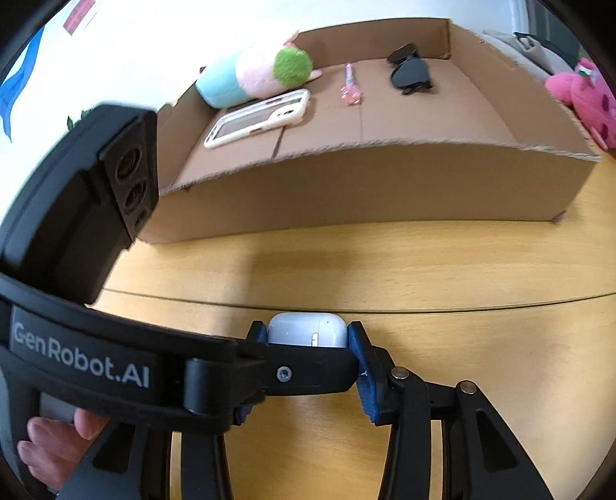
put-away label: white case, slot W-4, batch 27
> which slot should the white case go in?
the white case should go in slot W-4.
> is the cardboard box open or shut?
the cardboard box is open at the top.
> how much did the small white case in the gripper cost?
i can't tell what it cost from a photo.
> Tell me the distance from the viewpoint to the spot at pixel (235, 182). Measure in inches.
Roughly 4.9 inches from the viewpoint.
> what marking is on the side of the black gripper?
the text "GenRobot.AI" in light letters
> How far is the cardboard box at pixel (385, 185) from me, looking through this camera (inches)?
Depth: 4.8 inches.
